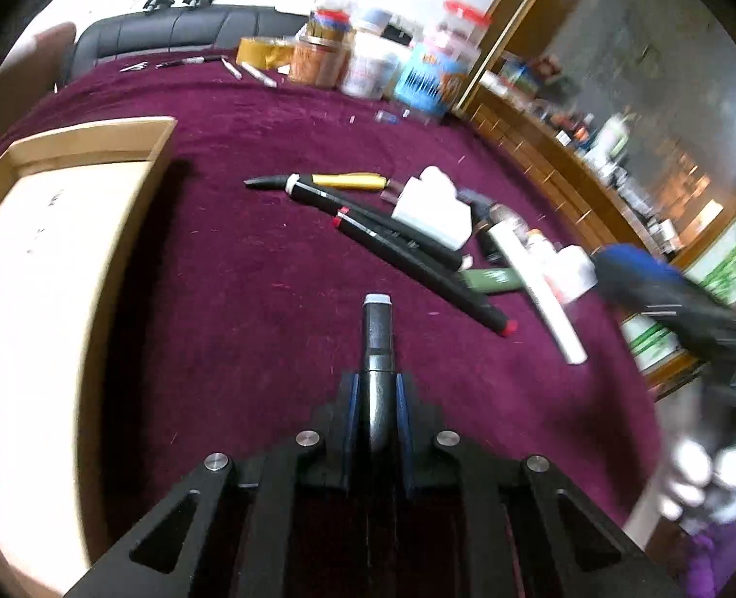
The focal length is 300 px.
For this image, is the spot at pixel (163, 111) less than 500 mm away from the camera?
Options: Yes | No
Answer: Yes
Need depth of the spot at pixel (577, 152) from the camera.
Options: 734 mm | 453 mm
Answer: 734 mm
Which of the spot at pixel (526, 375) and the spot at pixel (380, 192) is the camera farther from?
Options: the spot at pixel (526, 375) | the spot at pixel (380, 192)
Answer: the spot at pixel (380, 192)
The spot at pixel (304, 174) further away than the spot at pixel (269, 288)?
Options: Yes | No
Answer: Yes
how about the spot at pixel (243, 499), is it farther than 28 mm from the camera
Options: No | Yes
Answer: Yes
